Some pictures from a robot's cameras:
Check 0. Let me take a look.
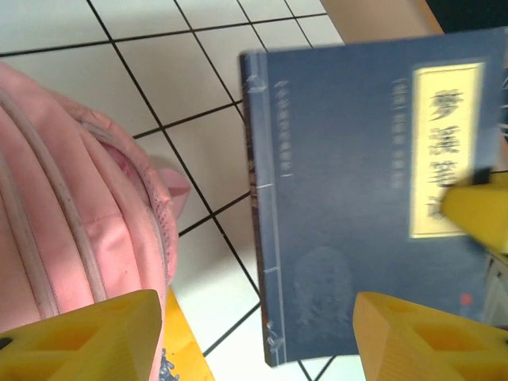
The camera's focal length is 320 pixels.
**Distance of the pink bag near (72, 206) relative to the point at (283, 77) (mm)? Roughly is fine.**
133 mm

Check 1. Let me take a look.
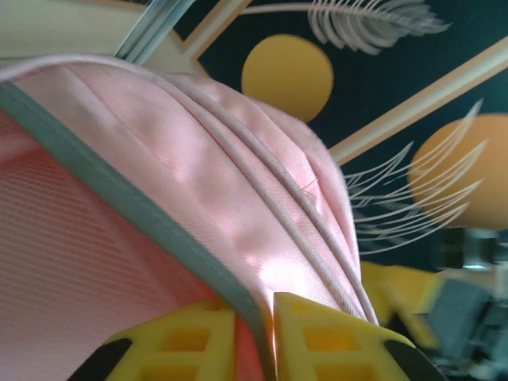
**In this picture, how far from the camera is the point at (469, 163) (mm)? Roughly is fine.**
555 mm

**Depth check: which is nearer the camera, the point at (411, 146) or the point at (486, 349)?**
The point at (486, 349)

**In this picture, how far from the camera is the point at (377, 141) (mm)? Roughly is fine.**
595 mm

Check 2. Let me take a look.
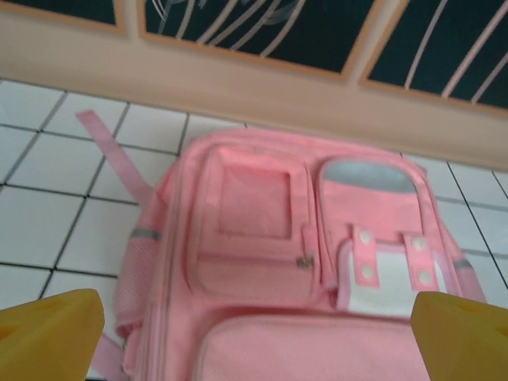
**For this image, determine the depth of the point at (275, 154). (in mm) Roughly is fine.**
336 mm

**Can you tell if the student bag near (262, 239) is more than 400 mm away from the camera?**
No

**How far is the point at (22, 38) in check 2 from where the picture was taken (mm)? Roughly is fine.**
467 mm

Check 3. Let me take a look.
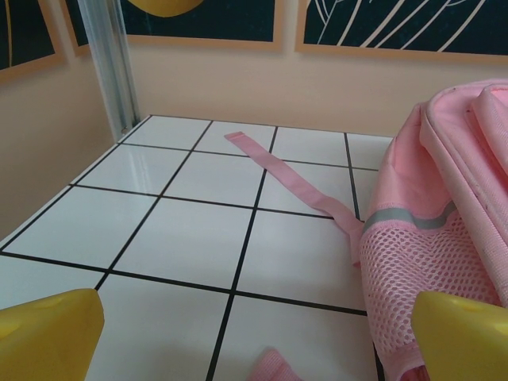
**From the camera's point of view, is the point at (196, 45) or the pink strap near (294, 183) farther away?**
The point at (196, 45)

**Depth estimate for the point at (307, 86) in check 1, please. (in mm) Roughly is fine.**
600 mm

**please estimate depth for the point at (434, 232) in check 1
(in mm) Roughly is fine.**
627 mm

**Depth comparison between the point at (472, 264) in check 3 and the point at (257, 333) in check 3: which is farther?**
The point at (257, 333) in check 3

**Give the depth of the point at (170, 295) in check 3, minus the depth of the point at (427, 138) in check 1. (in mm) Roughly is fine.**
-337 mm

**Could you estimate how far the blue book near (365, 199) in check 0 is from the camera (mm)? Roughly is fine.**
171 mm

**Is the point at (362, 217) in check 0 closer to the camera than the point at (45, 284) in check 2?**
Yes

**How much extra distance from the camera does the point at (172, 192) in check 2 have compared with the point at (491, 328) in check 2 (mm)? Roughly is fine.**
234 mm

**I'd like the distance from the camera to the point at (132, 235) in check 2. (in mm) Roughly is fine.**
308 mm

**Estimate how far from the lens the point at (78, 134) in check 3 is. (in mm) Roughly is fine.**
413 mm

